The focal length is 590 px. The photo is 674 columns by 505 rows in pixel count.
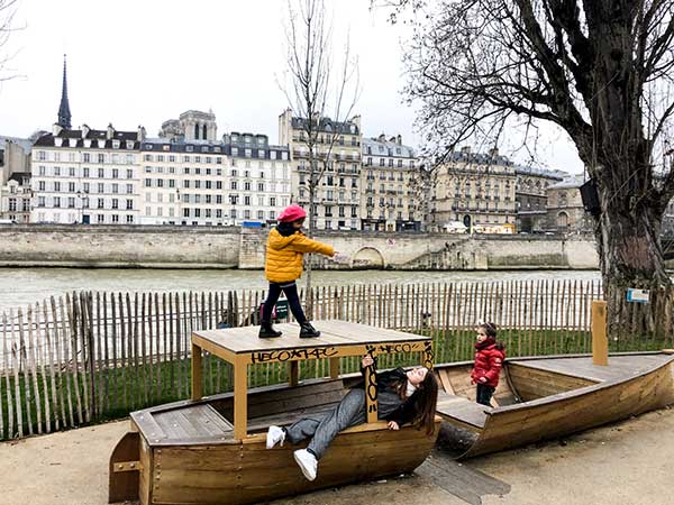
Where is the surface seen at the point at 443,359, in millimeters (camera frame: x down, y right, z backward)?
(1974, 1953, -10805)

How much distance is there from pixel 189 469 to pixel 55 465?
2265 mm

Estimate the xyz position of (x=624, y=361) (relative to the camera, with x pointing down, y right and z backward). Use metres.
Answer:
(1.48, 3.87, -7.93)

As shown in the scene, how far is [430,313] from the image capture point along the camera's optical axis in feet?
42.1

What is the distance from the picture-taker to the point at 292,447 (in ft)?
15.5

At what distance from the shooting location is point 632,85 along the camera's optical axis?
1254 cm

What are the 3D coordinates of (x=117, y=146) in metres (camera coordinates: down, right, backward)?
(-13.77, -28.49, -76.19)

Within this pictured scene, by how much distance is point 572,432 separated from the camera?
6570 mm

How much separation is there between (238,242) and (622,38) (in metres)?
44.7

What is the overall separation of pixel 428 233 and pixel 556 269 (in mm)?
14268

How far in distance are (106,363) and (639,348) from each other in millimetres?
9853

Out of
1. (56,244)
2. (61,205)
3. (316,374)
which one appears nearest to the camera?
(316,374)

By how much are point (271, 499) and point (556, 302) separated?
10372mm

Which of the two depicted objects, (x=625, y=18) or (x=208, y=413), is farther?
(x=625, y=18)

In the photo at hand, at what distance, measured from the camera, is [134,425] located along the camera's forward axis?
198 inches

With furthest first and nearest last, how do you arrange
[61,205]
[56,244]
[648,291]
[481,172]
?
[61,205]
[56,244]
[481,172]
[648,291]

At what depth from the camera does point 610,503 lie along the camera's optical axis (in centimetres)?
499

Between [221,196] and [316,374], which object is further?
[221,196]

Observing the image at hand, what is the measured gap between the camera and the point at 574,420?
20.9ft

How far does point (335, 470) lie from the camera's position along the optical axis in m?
5.01

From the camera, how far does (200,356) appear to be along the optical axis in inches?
230

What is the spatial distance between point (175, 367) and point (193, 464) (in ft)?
16.5

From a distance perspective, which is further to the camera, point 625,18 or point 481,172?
point 481,172
